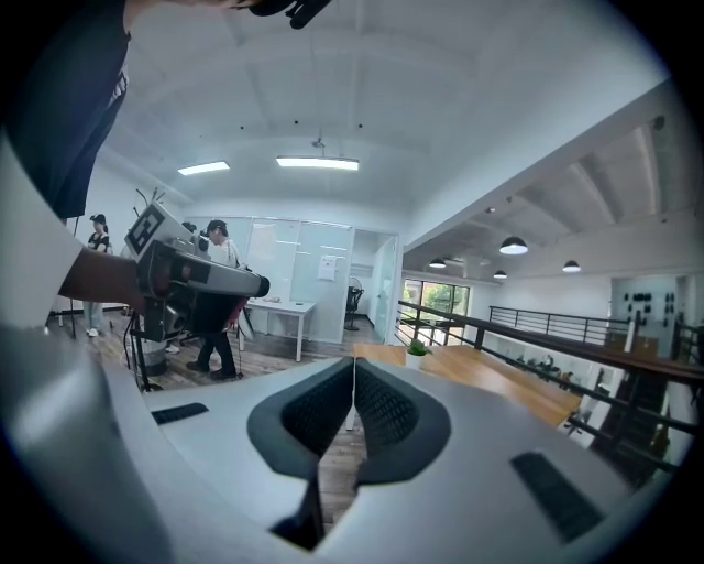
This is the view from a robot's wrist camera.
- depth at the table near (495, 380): 64 centimeters.
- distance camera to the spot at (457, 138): 157 centimeters.
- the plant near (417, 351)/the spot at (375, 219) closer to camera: The plant near (417, 351).
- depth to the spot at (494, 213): 335 centimeters.
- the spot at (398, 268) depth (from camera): 332 centimeters.
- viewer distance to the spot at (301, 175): 319 centimeters.
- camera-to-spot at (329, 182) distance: 318 centimeters.
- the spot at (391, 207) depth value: 335 centimeters.
